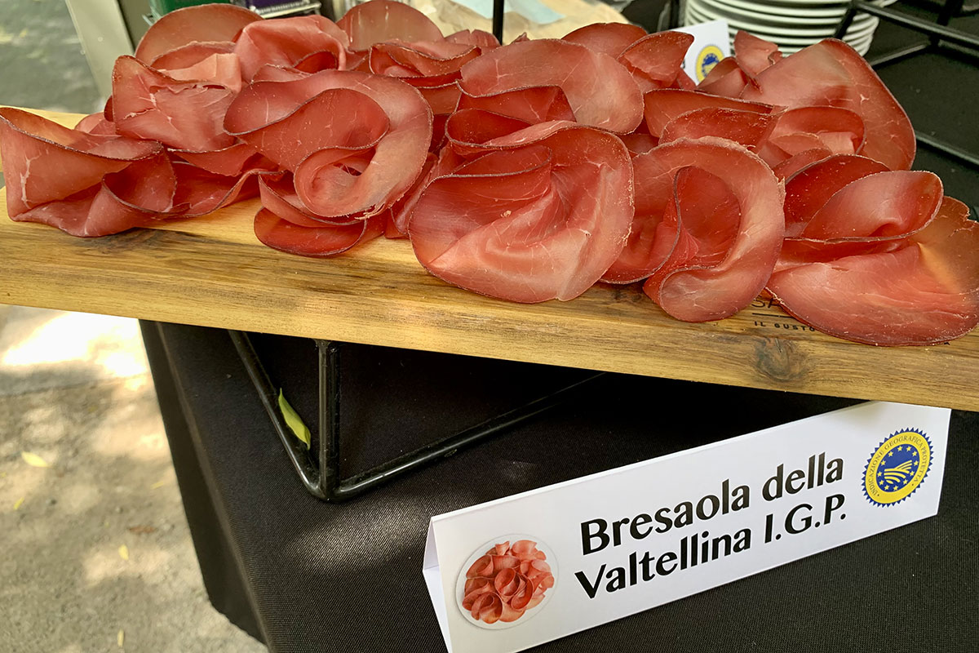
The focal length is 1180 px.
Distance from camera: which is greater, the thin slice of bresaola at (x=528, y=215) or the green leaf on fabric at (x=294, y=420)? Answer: green leaf on fabric
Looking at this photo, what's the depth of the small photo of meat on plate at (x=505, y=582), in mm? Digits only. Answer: 463
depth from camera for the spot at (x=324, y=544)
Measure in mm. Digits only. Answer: 529
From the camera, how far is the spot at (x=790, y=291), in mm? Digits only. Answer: 463
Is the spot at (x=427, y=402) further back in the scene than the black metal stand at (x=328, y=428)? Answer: yes
